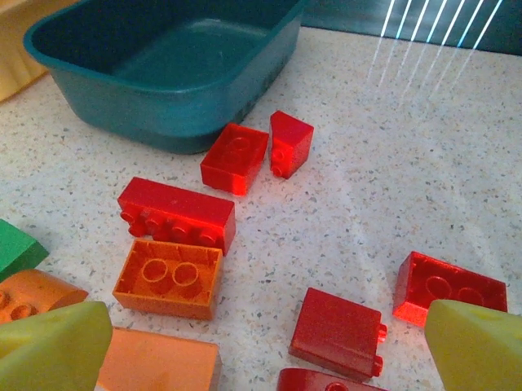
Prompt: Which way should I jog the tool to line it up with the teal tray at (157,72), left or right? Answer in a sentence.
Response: The side of the gripper that the teal tray at (157,72) is on is the left.

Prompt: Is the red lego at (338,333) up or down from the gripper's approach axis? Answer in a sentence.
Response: In the end effector's frame, pointing straight at the red lego at (338,333) requires the gripper to move down.

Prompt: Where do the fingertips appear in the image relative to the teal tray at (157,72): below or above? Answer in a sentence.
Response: In the image, the fingertips are below the teal tray at (157,72).

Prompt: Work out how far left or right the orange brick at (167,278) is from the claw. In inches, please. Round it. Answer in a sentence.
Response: To be in line with the orange brick at (167,278), the fingertips should slide 2 in to the left.

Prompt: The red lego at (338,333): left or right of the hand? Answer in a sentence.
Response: The side of the gripper that the red lego at (338,333) is on is the right.

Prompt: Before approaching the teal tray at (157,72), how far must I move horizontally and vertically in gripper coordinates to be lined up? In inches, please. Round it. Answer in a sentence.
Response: To center the teal tray at (157,72) on the tool axis, the gripper moves 4 in to the left and 2 in up.

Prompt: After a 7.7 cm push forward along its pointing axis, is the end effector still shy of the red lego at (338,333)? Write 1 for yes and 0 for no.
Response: 0

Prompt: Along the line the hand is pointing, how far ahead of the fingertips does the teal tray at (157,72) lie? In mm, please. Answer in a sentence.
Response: The forward offset of the teal tray at (157,72) from the gripper's fingertips along the gripper's pointing direction is 268 mm.

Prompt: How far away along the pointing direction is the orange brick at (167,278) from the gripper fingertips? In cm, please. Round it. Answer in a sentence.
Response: For the fingertips to be even with the orange brick at (167,278), the arm must advance 6 cm.

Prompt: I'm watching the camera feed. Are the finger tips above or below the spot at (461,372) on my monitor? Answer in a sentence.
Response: The finger tips appear above the spot at (461,372) in the photo.

